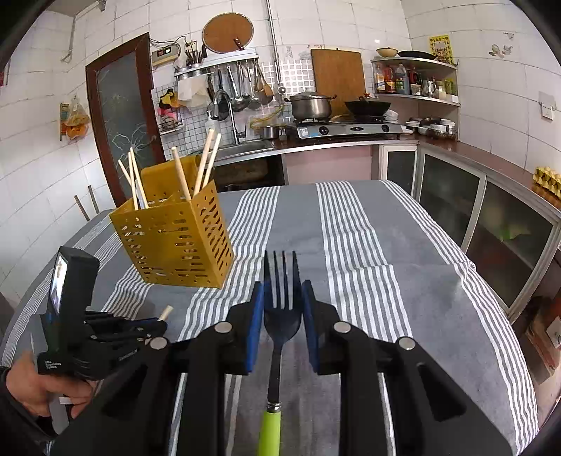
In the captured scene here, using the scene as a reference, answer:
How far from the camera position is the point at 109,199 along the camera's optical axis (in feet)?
4.876

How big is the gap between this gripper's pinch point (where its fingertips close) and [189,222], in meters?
0.154

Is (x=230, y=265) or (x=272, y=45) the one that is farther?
(x=272, y=45)

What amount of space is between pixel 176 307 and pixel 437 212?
1509 mm

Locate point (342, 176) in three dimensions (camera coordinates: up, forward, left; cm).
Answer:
(32.3, 121.9, -36.1)

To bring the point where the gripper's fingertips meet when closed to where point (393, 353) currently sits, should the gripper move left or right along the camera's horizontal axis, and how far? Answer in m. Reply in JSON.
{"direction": "right", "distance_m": 0.041}

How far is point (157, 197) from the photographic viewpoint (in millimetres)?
301

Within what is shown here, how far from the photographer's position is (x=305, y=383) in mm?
158

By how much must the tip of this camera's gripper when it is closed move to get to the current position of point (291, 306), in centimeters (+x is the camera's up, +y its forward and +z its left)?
(-0.9, -0.4, -0.5)

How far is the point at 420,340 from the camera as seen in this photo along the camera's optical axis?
6.56 inches

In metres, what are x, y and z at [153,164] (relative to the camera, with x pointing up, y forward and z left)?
(0.531, 1.460, 1.028)

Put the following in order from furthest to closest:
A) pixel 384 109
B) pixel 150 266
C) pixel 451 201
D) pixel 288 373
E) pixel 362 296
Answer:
1. pixel 384 109
2. pixel 451 201
3. pixel 150 266
4. pixel 362 296
5. pixel 288 373

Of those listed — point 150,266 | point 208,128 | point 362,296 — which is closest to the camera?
point 362,296

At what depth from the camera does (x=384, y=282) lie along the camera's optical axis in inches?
9.43

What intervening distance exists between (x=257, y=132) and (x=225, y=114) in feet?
0.882

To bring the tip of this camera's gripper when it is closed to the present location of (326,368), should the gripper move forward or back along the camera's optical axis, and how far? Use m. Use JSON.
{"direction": "back", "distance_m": 0.064}

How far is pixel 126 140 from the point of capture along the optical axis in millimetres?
1308

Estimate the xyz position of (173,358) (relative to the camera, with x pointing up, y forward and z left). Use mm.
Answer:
(-48, 64, 41)

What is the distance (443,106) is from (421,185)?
33.15 inches

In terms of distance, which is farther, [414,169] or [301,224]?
[414,169]

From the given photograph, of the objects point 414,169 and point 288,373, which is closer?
point 288,373

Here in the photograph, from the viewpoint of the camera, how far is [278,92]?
1303mm

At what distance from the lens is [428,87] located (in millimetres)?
1071

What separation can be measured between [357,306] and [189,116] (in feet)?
5.342

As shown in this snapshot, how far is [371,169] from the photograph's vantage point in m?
1.239

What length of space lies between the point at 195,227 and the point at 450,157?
1.307 m

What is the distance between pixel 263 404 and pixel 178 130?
66.55 inches
